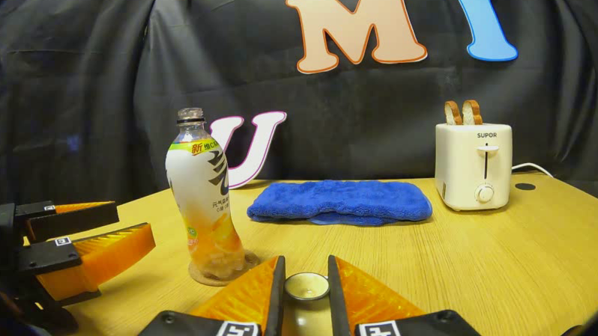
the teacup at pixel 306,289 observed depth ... 11.6 centimeters
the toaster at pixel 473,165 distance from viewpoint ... 32.6 centimeters
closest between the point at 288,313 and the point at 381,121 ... the point at 288,313
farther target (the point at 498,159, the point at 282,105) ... the point at 282,105
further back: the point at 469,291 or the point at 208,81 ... the point at 208,81
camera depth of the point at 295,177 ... 79.1 centimeters
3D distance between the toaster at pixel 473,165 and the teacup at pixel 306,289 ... 36.7 centimeters
